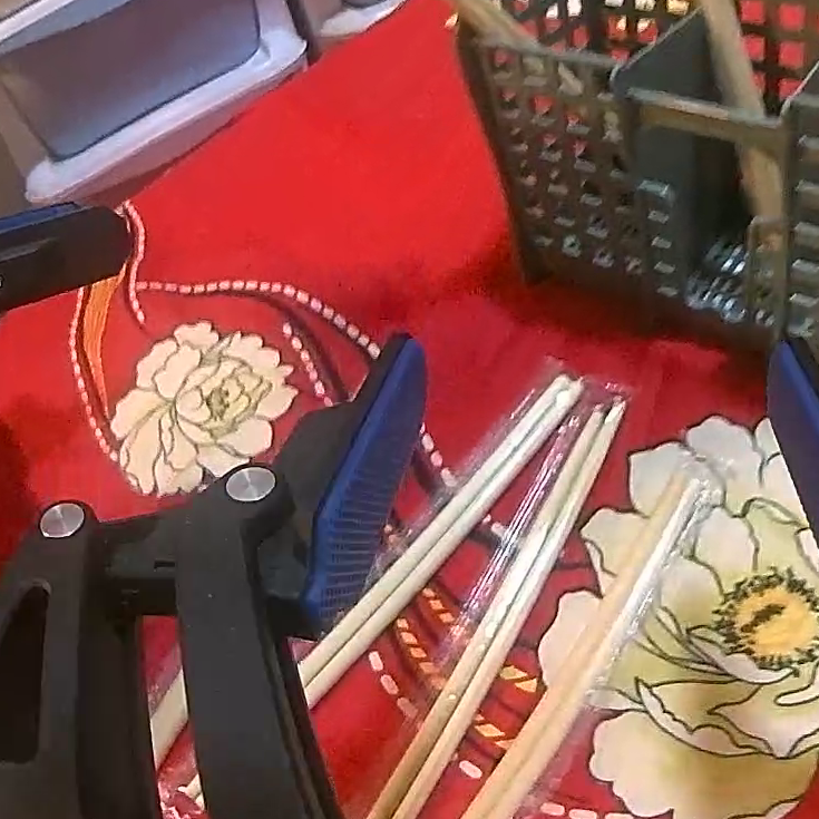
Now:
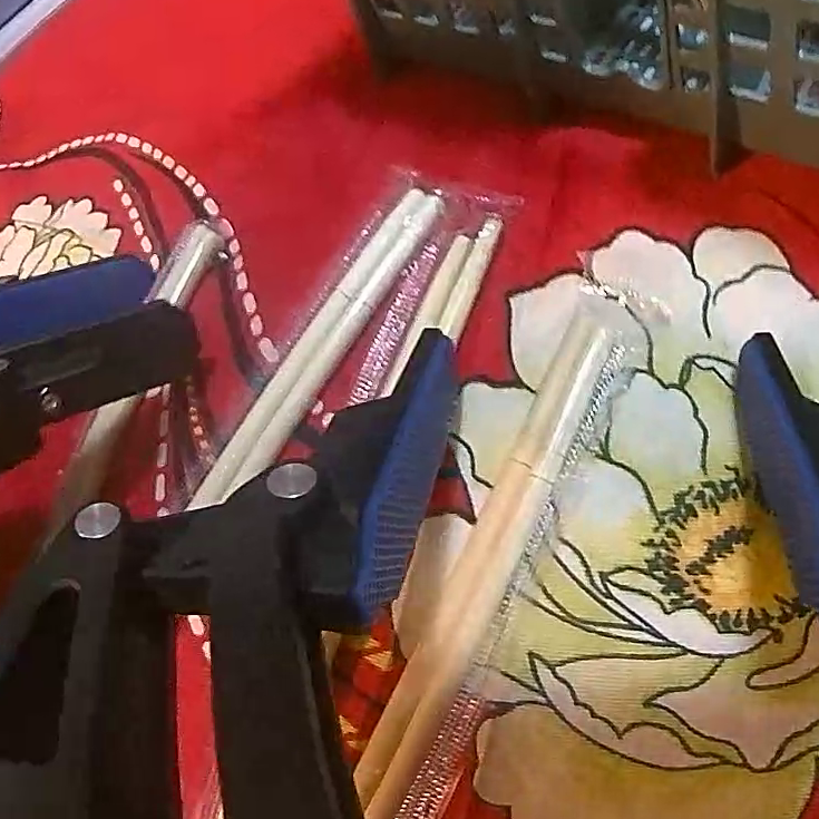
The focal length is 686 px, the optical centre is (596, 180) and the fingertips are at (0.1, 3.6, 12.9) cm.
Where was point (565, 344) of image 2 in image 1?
[668, 487]
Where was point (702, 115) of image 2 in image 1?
[766, 340]
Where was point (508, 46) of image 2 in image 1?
[633, 279]
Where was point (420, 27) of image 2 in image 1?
[565, 254]
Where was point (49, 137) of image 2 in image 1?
[206, 270]
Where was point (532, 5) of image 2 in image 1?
[658, 257]
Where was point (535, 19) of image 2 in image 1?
[658, 266]
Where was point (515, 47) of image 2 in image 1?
[639, 281]
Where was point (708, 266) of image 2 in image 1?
[764, 442]
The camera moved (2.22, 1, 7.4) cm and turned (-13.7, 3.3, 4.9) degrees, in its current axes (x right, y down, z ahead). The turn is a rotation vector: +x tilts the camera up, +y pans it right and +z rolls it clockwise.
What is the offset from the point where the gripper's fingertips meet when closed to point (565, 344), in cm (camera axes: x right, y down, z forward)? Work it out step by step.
In image 1: (668, 487)
Lens distortion: too large to triangulate
Depth by eye ~ 13.5 cm
Right of the camera = (x - centre x) * depth / focal length = (565 - 596) * 13.5 / 686 = -0.6 cm
Down from the camera = (y - centre y) * depth / focal length = (344 - 180) * 13.5 / 686 = 3.2 cm
Offset = (right, down, depth) - fingertips = (-0.6, 3.2, 13.5) - (0.1, 3.6, 12.9) = (-0.7, -0.4, 0.6) cm
If I closed now, would that point be between the fingertips? maybe
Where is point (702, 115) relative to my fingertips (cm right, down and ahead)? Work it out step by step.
In image 1: (766, 340)
Lens distortion: too large to triangulate
Depth by eye ~ 15.4 cm
Right of the camera = (x - centre x) * depth / focal length = (702 - 596) * 15.4 / 686 = 2.4 cm
Down from the camera = (y - centre y) * depth / focal length = (115 - 180) * 15.4 / 686 = -1.5 cm
Offset = (right, down, depth) - fingertips = (2.4, -1.5, 15.4) - (0.1, 3.6, 12.9) = (2.3, -5.1, 2.5) cm
If I closed now, would that point be between the fingertips? no
